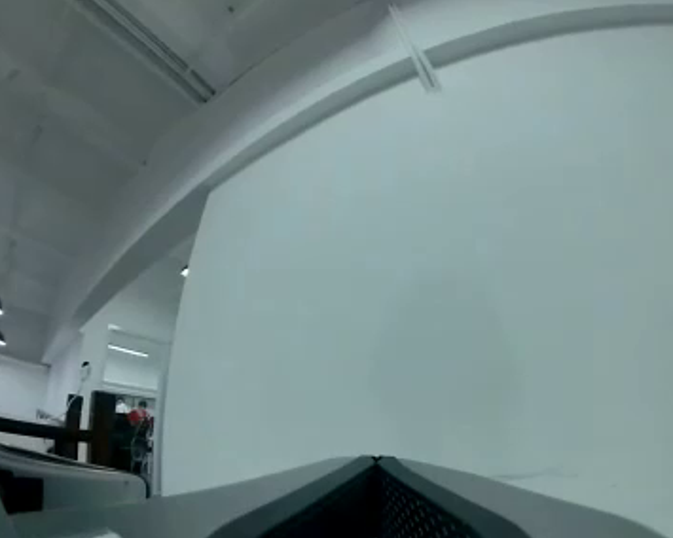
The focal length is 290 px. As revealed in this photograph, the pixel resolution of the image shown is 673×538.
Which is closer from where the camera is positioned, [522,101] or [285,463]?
[285,463]

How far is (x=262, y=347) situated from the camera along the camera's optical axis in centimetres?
66.5

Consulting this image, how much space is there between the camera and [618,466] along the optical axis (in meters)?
0.200

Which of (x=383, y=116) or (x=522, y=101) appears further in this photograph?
(x=383, y=116)

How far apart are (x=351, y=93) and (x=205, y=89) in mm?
1742

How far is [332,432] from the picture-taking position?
465mm

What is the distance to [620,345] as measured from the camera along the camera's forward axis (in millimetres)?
269

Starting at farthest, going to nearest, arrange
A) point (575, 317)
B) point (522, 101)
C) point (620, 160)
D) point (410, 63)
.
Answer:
point (410, 63) → point (522, 101) → point (620, 160) → point (575, 317)

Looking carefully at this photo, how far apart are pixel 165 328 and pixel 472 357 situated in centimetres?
517.2

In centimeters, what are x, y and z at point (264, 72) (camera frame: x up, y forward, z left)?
(121.8, 166.3, 46.7)

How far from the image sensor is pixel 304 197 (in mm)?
835

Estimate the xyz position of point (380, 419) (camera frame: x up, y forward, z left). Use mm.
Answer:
(-249, 427, -68)

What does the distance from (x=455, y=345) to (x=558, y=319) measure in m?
0.163

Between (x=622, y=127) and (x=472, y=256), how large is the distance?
1.437 ft

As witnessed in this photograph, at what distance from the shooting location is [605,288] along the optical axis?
12.33 inches

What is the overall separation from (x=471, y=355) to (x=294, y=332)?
14.94 inches

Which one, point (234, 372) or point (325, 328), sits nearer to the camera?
point (325, 328)

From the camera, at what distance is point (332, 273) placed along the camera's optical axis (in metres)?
0.635

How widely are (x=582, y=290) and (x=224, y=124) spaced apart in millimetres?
1811

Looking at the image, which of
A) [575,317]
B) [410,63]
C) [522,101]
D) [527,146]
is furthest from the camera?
[410,63]

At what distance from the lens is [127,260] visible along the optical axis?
1887 millimetres

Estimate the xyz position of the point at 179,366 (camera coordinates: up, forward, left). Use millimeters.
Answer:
(-303, 872, 529)

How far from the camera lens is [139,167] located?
291.9 cm
